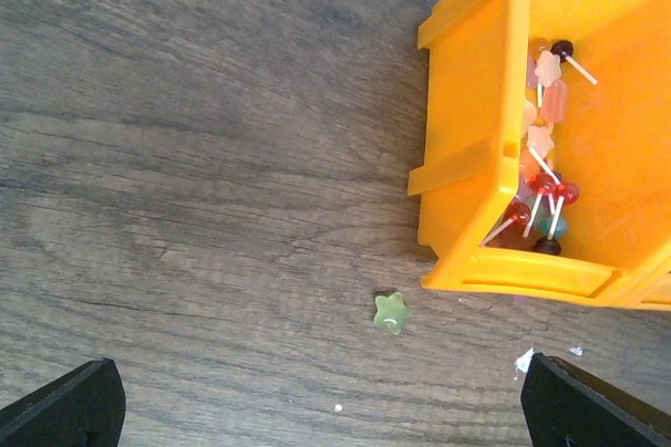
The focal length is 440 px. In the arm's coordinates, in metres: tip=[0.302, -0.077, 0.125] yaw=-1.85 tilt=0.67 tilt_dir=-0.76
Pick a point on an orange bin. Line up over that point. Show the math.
Orange bin: pixel (606, 3)
Where the gripper would land: (238, 336)
Gap right in the image ~ 0.198 m
Gap up in the image ~ 0.181 m
Image right, in the arm's axes = (cos(yaw), sin(yaw)) = (cos(-1.85), sin(-1.85)) = (-0.276, -0.961)
Image up, in the arm's axes = (-sin(yaw), cos(yaw)) = (0.961, -0.276)
Move = gap right * image right + gap up * image up = 0.198 * (-0.276, -0.961) + 0.181 * (0.961, -0.276) = (0.119, -0.240) m
Goal = tip + move = (0.302, -0.077) + (0.119, -0.240) = (0.421, -0.317) m
Length of the move = sqrt(0.119**2 + (-0.240)**2) = 0.268 m
Lined up before moving (within 0.02 m)? 0.268 >= 0.02, so no
